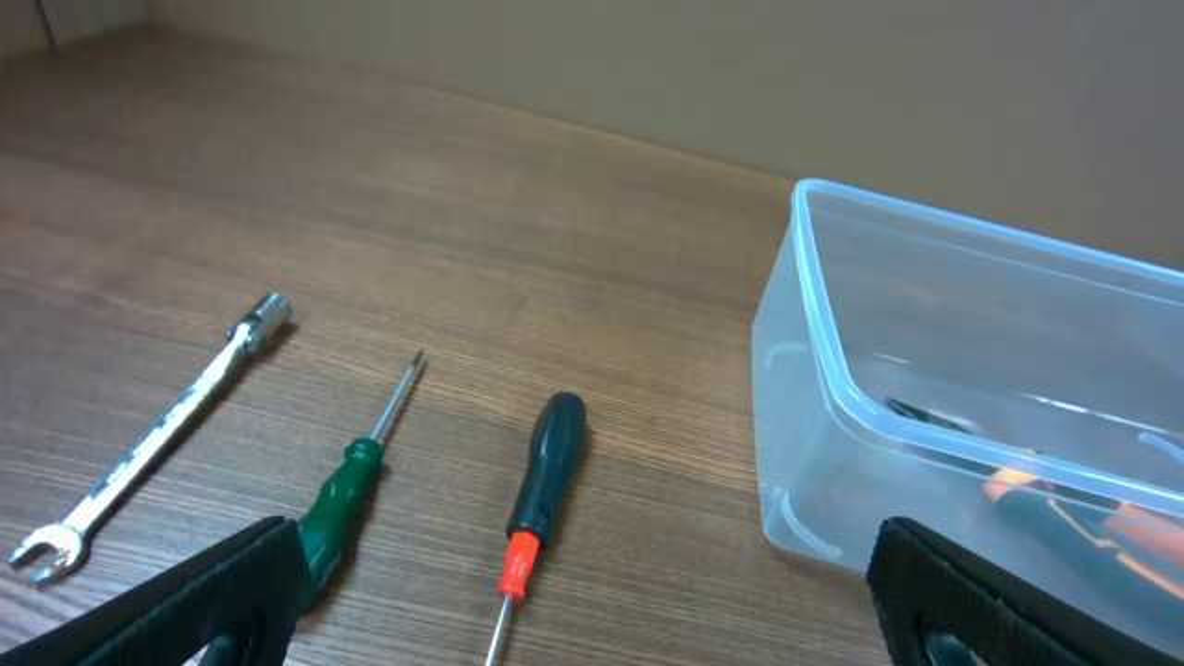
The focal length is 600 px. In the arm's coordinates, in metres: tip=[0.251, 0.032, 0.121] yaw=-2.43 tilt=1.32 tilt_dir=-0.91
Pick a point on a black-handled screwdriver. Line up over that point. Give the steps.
Black-handled screwdriver: at (557, 441)
Spot straight below the gripper: below the image
Gap right in the image ~ 0.008 m
Gap up in the image ~ 0.118 m
Image right, in the arm's axes = (cos(yaw), sin(yaw)) = (cos(-2.43), sin(-2.43)) = (-0.757, -0.653)
Image up, in the arm's axes = (-sin(yaw), cos(yaw)) = (0.653, -0.757)
Move = gap right * image right + gap up * image up = 0.008 * (-0.757, -0.653) + 0.118 * (0.653, -0.757) = (0.071, -0.095) m
Target = tip + move = (0.251, 0.032) + (0.071, -0.095) = (0.322, -0.063) m
Length of the move = sqrt(0.071**2 + (-0.095)**2) = 0.119 m
Lined up before moving (within 0.02 m)? 0.119 >= 0.02, so no
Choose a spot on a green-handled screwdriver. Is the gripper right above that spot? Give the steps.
Green-handled screwdriver: at (330, 518)
Spot straight below the gripper: below the image
Gap right in the image ~ -0.074 m
Gap up in the image ~ 0.072 m
Image right, in the arm's axes = (cos(yaw), sin(yaw)) = (cos(-2.43), sin(-2.43)) = (-0.757, -0.653)
Image up, in the arm's axes = (-sin(yaw), cos(yaw)) = (0.653, -0.757)
Move = gap right * image right + gap up * image up = -0.074 * (-0.757, -0.653) + 0.072 * (0.653, -0.757) = (0.103, -0.006) m
Target = tip + move = (0.251, 0.032) + (0.103, -0.006) = (0.354, 0.026) m
Length of the move = sqrt(0.103**2 + (-0.006)**2) = 0.103 m
Lined up (within 0.02 m)? 0.103 >= 0.02, so no
